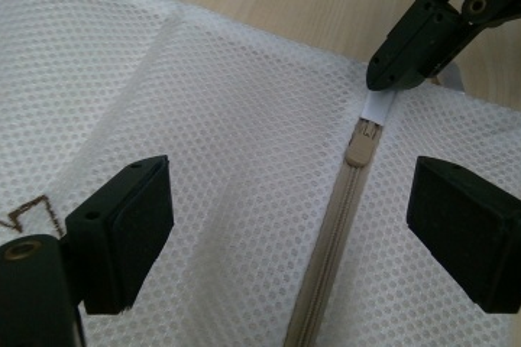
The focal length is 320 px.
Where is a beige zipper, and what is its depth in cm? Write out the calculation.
Pixel: (320, 273)
Edges: (320, 231), (345, 239)
Size in pixels = √((345 − 320)² + (239 − 231)²) = 26 px
Physical size ≈ 1.1 cm
Distance from the camera = focal length × physical size ÷ size in pixels = 320 × 1.1 ÷ 26 = 13.5 cm
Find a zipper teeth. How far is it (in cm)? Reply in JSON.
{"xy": [329, 256], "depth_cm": 13.1}
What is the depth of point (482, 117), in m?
0.164
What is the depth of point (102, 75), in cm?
15.1
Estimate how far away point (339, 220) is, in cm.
13.7
